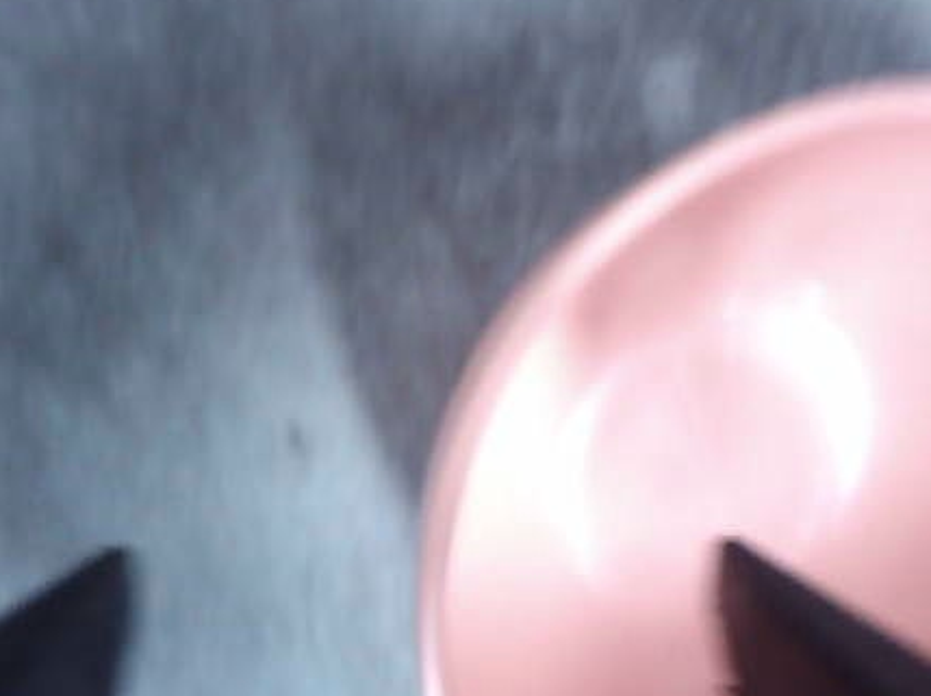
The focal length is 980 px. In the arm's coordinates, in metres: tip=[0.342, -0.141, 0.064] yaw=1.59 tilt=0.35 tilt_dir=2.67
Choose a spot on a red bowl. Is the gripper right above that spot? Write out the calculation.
Red bowl: pixel (823, 343)
Where the gripper would land: (434, 569)
Error right in the image ≈ 0.073 m
Error up in the image ≈ 0.026 m
Image right, in the arm's axes = (cos(yaw), sin(yaw)) = (cos(1.59), sin(1.59)) = (-0.019, 1.000)
Image up, in the arm's axes = (-sin(yaw), cos(yaw)) = (-1.000, -0.019)
Move = error right × image right + error up × image up = 0.073 × (-0.019, 1.000) + 0.026 × (-1.000, -0.019) = (-0.027, 0.073) m
Goal = tip + move = (0.342, -0.141) + (-0.027, 0.073) = (0.315, -0.068) m
Length of the move = √((-0.027)² + 0.073²) = 0.078 m
Lined up (within 0.02 m)? 0.078 ≥ 0.02, so no
